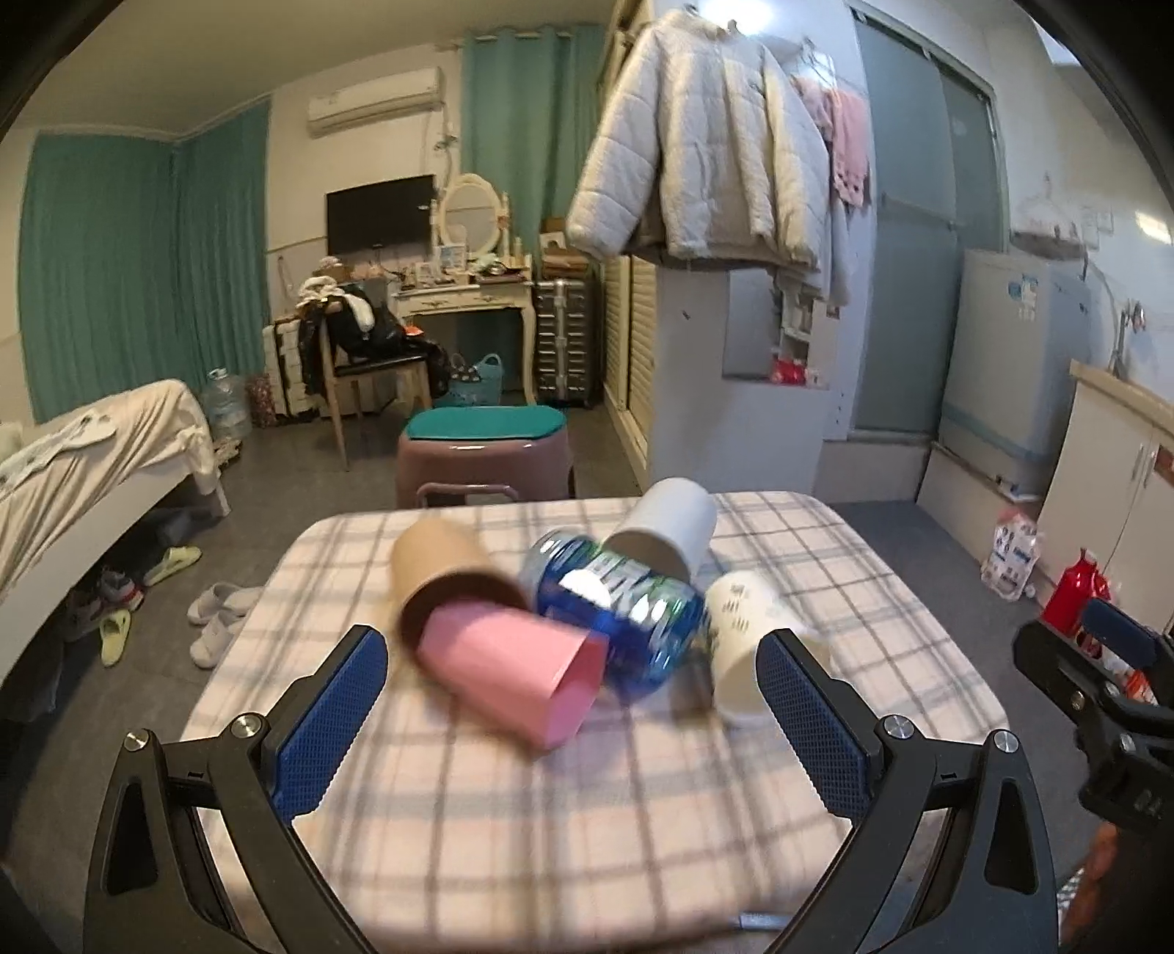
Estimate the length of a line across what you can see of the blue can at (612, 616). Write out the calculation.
Real span ≈ 11.6 cm
Edges: (521, 572), (684, 652)
Span in the image = √((684 − 521)² + (652 − 572)²) = 182 px
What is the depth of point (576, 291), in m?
2.156
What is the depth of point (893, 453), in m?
1.418
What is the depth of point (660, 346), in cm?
120.0
